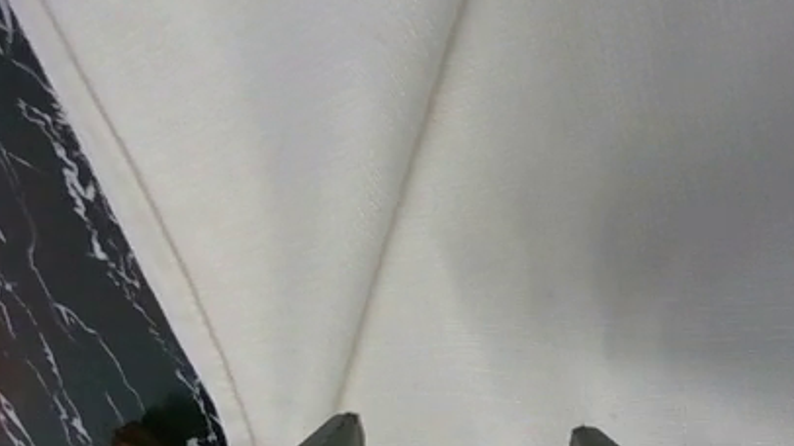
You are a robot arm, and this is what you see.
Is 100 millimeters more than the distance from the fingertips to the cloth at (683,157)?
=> Yes
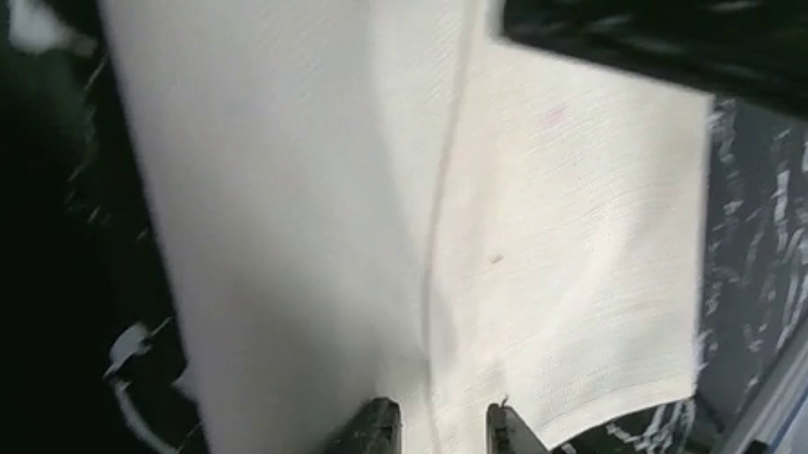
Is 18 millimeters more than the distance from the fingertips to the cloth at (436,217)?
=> No
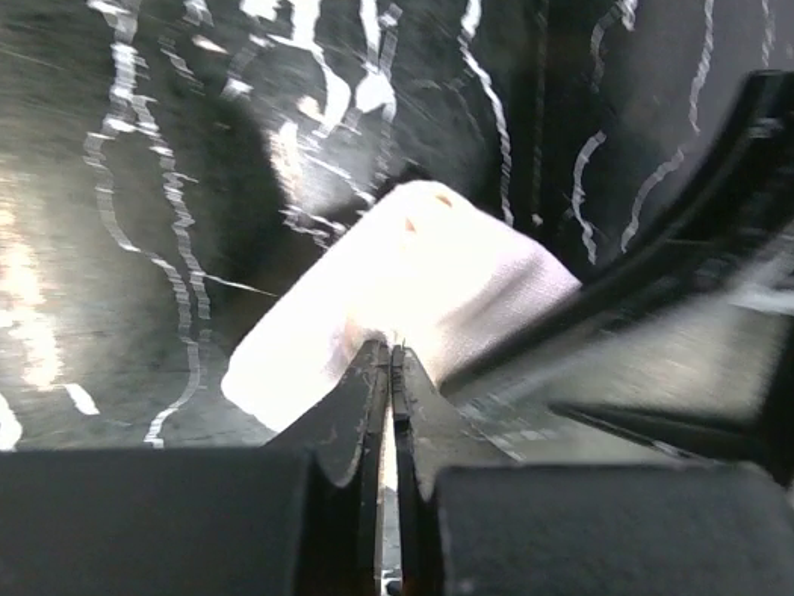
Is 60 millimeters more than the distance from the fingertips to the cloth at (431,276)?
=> Yes
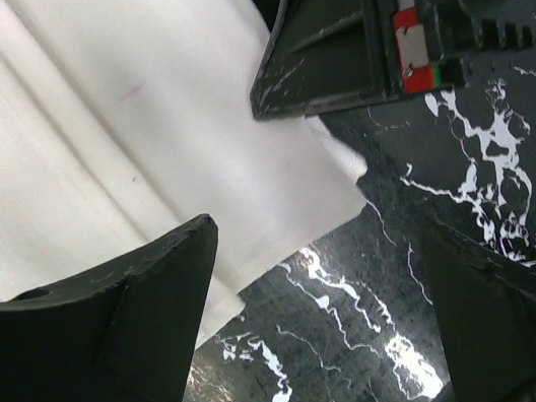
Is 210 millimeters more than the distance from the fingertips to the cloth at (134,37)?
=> Yes
